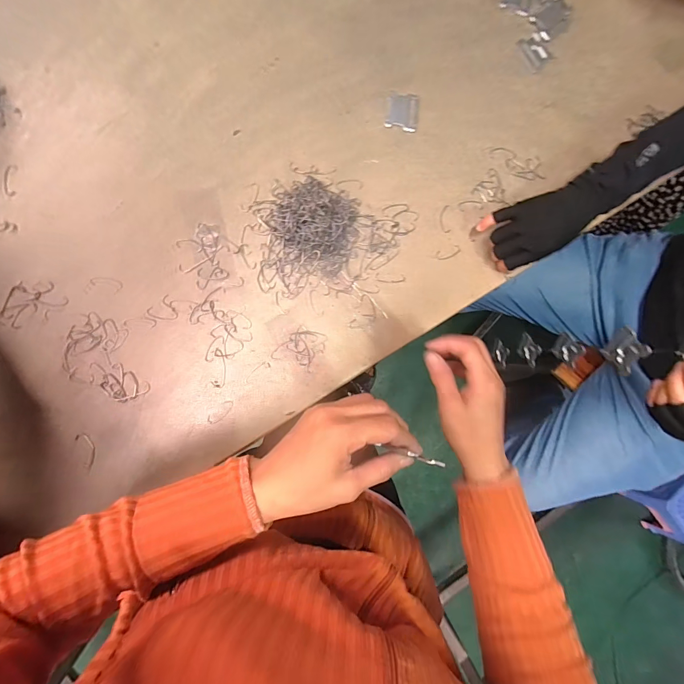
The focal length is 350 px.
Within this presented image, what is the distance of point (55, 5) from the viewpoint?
455mm

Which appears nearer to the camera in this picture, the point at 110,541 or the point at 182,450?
the point at 110,541

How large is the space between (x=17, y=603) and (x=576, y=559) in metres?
1.85

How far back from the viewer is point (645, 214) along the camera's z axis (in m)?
0.87

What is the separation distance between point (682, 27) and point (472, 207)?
1.524 ft

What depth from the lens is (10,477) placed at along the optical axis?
0.42 metres

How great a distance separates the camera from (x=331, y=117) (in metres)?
0.48

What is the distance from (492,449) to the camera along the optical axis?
0.31 meters

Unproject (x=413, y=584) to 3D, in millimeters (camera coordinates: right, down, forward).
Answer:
(74, 251, 366)

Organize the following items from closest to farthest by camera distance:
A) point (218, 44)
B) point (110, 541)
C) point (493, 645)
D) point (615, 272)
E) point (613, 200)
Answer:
point (110, 541), point (493, 645), point (613, 200), point (218, 44), point (615, 272)

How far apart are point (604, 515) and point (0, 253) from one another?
2016 mm

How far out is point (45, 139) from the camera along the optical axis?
443 mm

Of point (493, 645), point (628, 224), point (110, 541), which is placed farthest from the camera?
point (628, 224)

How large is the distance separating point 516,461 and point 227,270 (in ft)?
2.18

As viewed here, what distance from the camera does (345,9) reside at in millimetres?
496

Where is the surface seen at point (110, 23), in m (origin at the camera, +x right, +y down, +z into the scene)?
(-0.300, -0.412, 0.459)

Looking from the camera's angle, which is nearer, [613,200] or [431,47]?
[613,200]

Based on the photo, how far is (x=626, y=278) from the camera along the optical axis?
578 mm

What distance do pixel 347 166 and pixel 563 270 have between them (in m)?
0.42

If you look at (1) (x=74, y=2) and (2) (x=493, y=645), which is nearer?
(2) (x=493, y=645)

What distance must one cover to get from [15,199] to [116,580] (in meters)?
0.47

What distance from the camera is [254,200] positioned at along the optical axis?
0.47m

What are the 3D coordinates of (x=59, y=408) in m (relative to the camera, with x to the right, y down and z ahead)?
(-0.344, 0.081, 0.432)
